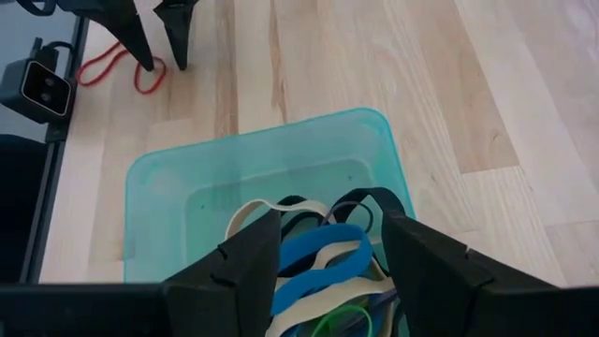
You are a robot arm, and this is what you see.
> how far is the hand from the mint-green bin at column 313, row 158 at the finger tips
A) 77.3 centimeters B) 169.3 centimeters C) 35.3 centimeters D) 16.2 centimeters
D)
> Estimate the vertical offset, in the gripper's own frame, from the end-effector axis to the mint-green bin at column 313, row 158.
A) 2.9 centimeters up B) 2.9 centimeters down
B)
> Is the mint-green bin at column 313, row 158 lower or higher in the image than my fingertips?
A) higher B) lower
A)
